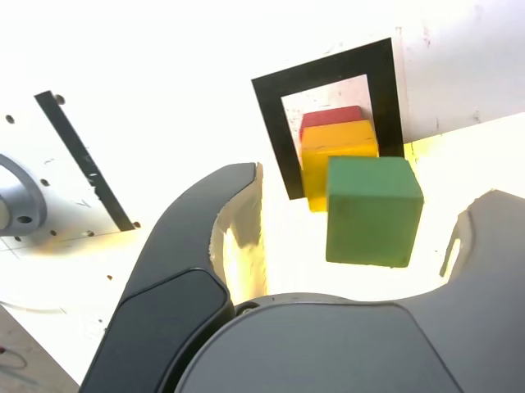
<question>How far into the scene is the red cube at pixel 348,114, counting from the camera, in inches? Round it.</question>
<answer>9 in</answer>
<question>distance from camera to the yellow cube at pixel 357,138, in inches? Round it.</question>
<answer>7 in</answer>
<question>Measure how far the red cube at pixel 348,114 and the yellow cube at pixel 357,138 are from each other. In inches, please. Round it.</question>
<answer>2 in</answer>
